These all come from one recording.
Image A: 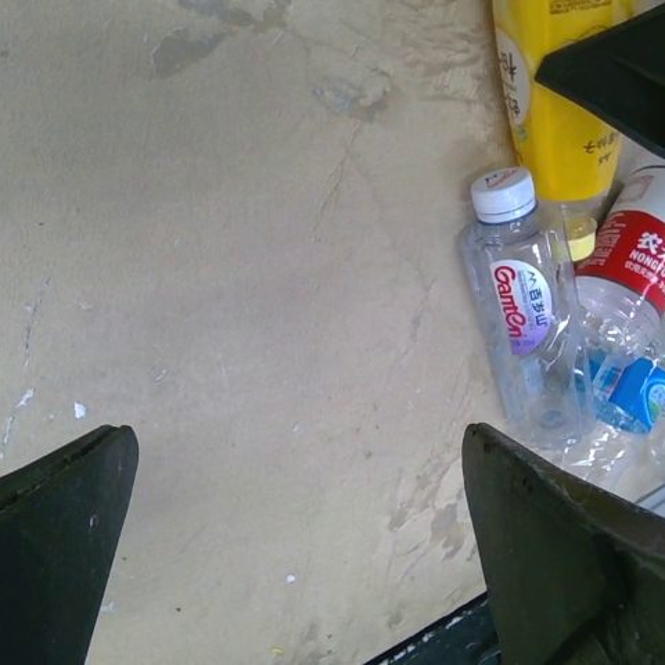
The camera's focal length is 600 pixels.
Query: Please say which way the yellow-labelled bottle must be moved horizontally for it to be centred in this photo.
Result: left
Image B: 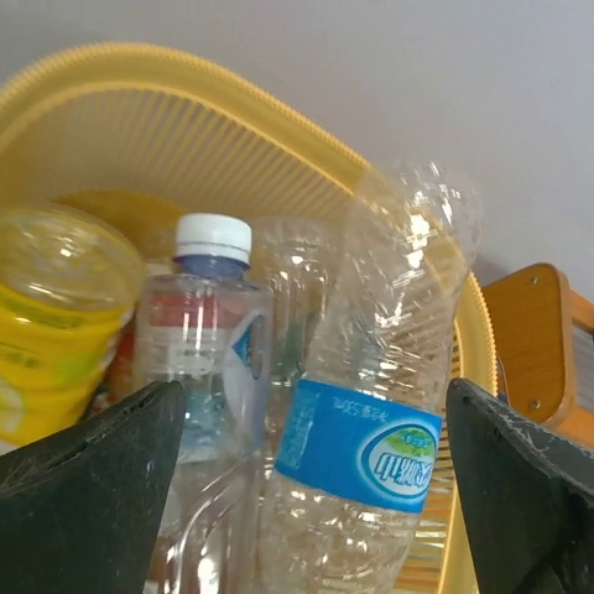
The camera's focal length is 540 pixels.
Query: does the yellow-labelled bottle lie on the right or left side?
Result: left
